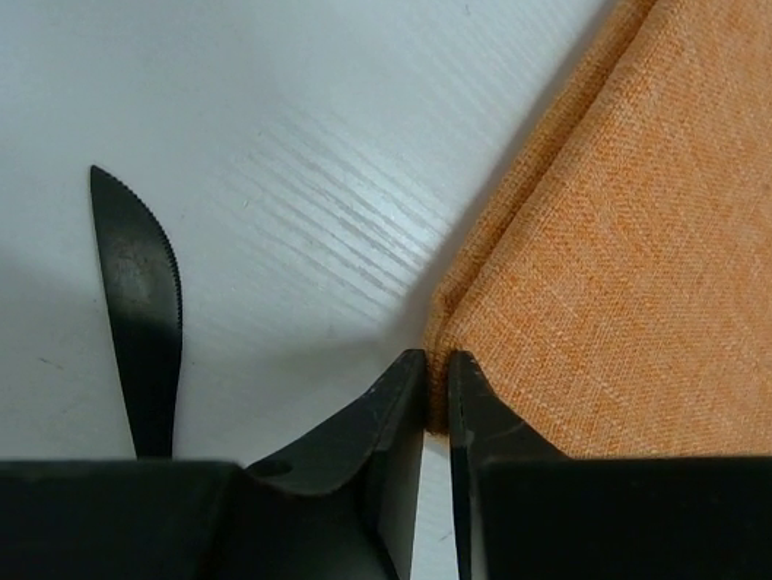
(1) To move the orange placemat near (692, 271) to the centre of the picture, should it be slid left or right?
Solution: left
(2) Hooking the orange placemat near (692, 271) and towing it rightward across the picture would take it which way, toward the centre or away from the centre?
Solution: away from the centre
